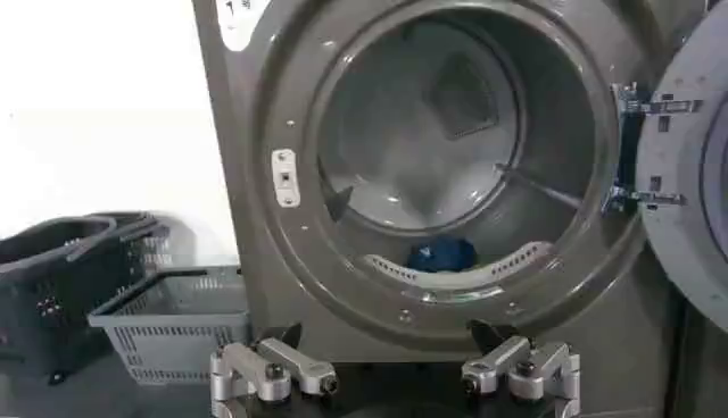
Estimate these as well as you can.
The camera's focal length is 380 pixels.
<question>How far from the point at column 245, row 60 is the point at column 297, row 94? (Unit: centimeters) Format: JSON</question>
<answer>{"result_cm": 0.5}</answer>
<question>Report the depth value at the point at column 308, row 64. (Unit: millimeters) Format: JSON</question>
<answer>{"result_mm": 33}</answer>
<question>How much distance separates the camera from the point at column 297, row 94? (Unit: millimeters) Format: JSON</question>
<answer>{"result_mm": 34}</answer>
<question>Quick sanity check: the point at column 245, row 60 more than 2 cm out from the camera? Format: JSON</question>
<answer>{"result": true}</answer>
